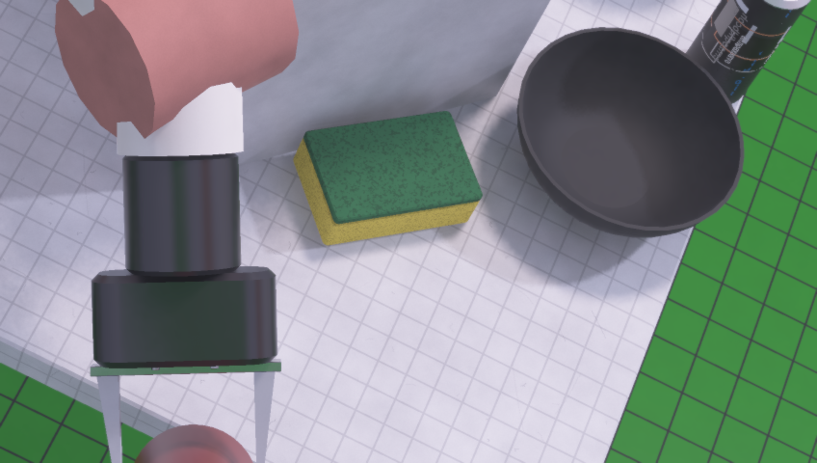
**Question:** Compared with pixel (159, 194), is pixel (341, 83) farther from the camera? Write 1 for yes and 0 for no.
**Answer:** 1

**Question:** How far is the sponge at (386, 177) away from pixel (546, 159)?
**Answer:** 0.14 metres.

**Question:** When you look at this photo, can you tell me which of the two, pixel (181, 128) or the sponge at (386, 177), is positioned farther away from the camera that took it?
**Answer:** The sponge at (386, 177).

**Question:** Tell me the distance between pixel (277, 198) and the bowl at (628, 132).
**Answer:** 0.28 metres.

